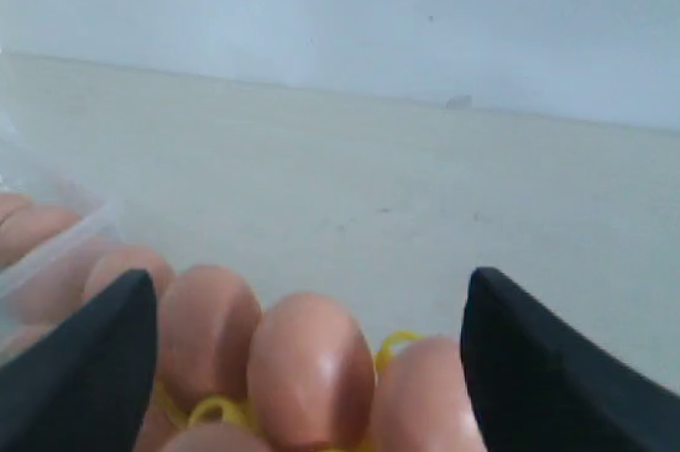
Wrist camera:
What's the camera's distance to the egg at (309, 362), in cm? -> 18.6 centimetres
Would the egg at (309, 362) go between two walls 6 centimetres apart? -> yes
